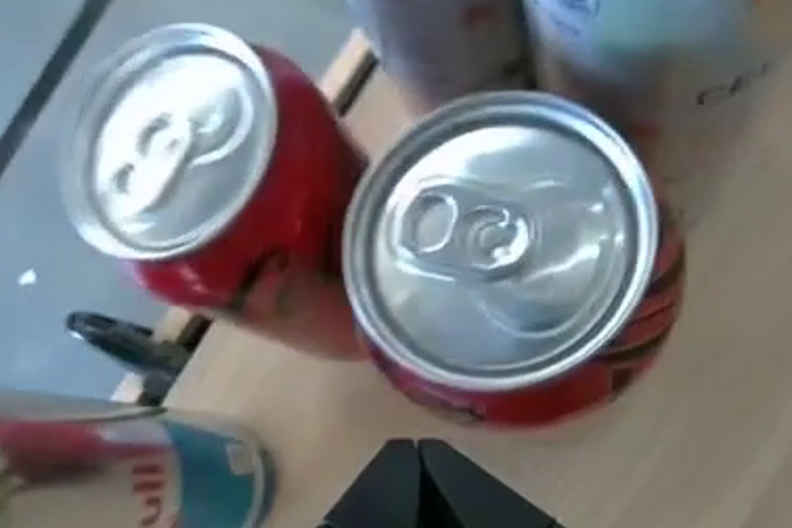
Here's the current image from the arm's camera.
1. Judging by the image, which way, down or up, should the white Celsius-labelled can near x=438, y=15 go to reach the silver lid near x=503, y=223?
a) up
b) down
b)
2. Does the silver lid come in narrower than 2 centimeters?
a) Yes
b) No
b)
